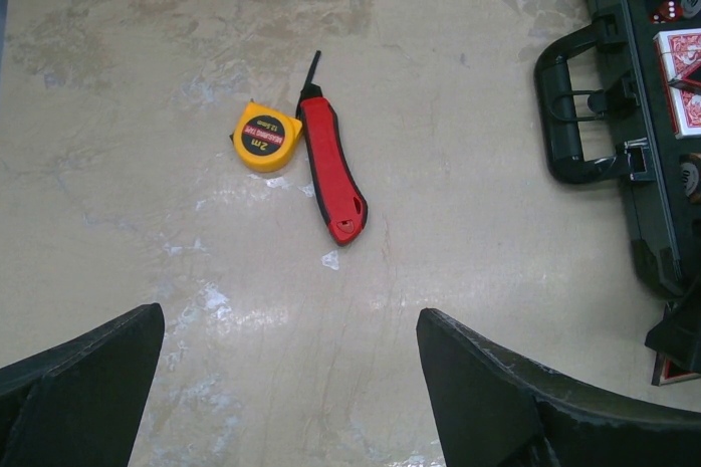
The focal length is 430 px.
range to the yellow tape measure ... 39.5 centimeters
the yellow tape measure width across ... 5.7 centimeters
